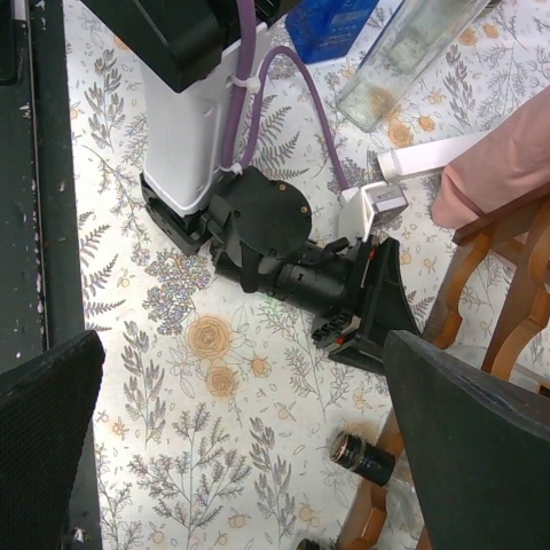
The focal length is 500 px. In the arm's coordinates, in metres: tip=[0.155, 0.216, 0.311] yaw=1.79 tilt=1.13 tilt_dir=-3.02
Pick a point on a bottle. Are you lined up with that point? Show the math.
Bottle: pixel (426, 23)
Going straight down, the gripper lands at: (179, 383)
Gap right in the picture ≈ 0.191 m
Gap up in the picture ≈ 0.297 m
Picture right, in the arm's axes = (cos(yaw), sin(yaw)) = (cos(1.79), sin(1.79)) = (-0.217, 0.976)
Picture up, in the arm's axes = (-sin(yaw), cos(yaw)) = (-0.976, -0.217)
Move = gap right × picture right + gap up × picture up = 0.191 × (-0.217, 0.976) + 0.297 × (-0.976, -0.217) = (-0.331, 0.122) m
Target = tip + move = (0.155, 0.216) + (-0.331, 0.122) = (-0.176, 0.338) m
Distance to move = √((-0.331)² + 0.122²) = 0.353 m
Lined up (within 0.02 m)? 0.353 ≥ 0.02, so no
